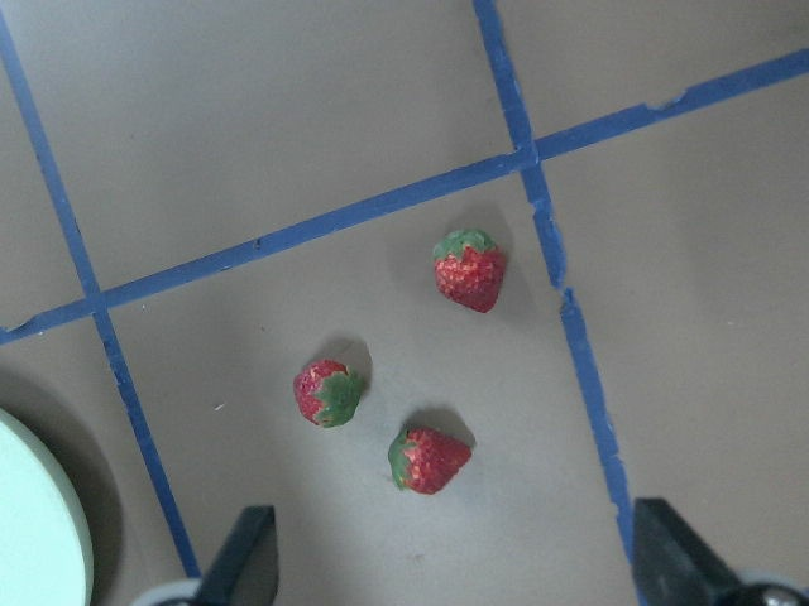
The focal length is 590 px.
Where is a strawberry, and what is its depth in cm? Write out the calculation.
Pixel: (425, 457)
Edges: (391, 447), (454, 475)
Span in pixels = √((454 − 391)² + (475 − 447)²) = 69 px
Actual span ≈ 3.3 cm
Distance from the camera = focal length × actual span / span in pixels = 590 × 3.3 / 69 = 28.2 cm
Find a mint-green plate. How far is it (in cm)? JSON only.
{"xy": [46, 548], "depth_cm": 33.9}
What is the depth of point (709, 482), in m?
0.28
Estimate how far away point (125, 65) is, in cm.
29.2
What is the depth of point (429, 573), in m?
0.31
